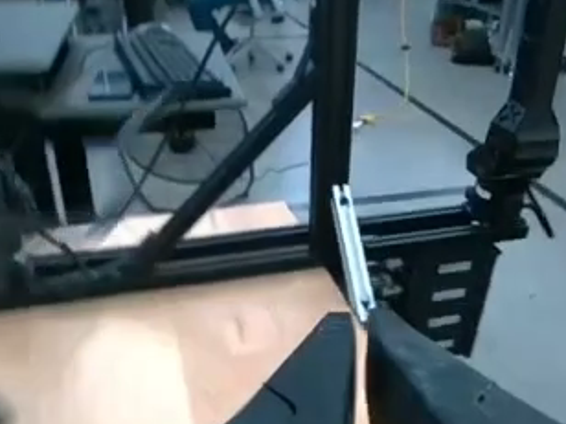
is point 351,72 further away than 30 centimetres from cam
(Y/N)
Y
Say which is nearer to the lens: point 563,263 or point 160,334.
point 160,334
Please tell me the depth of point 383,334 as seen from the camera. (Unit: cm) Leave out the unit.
9.3
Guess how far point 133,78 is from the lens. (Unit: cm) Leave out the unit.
108.3
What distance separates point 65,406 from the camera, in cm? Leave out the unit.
50.1
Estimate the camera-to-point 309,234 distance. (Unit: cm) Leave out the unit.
71.5
